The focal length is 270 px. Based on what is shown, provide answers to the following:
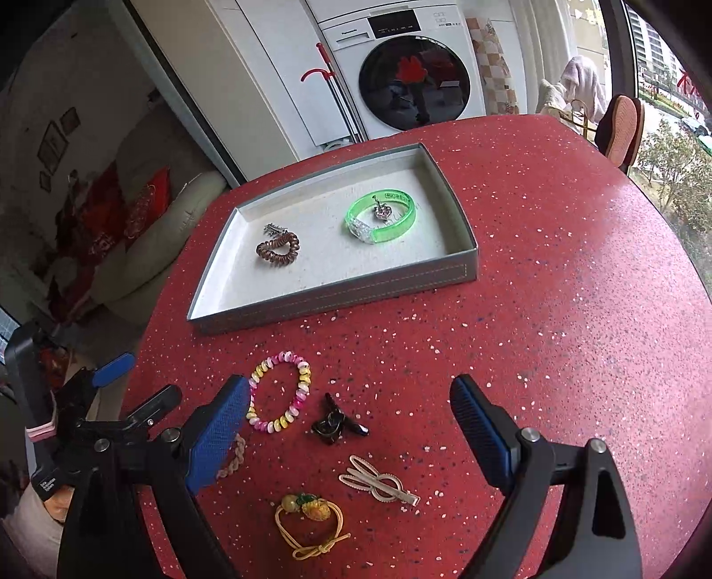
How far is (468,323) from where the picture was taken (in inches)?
7.56

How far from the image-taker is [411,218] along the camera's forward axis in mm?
258

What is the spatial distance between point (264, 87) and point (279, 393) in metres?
1.06

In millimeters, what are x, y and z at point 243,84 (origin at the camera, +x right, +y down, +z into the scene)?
(-377, -787, 693)

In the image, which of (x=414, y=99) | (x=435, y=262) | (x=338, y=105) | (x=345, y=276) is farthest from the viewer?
(x=414, y=99)

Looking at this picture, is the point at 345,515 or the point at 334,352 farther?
the point at 334,352

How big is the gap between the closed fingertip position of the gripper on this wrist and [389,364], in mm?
75

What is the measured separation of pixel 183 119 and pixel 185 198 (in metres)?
0.37

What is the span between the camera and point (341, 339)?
22.5 cm

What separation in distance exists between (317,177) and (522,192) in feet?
0.87

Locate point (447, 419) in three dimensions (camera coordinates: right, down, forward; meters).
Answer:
(0.064, 0.076, 0.160)

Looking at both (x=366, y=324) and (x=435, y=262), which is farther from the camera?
(x=366, y=324)

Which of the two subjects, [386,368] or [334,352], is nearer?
[386,368]

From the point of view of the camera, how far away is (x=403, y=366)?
0.633 feet

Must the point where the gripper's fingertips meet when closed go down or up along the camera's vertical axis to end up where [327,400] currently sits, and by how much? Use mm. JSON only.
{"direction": "down", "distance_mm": 32}

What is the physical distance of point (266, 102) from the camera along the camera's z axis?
2.517 feet

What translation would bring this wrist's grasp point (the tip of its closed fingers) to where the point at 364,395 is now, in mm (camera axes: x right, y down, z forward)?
(10, 29, 62)

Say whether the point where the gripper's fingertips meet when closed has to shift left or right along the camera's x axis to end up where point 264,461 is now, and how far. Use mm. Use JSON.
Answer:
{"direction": "left", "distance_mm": 69}

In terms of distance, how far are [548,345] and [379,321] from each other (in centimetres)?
13.6

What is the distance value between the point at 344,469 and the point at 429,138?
46.0 centimetres

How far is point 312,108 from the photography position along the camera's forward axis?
1.04 meters

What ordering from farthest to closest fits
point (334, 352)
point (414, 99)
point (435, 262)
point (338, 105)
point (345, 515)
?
point (414, 99)
point (338, 105)
point (334, 352)
point (435, 262)
point (345, 515)

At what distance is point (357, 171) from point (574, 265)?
0.940 ft

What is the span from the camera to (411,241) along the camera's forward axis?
253 millimetres

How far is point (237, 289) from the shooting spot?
31.5 cm

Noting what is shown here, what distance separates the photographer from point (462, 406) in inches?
3.76

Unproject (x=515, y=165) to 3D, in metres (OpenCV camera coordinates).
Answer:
(0.215, -0.178, 0.272)
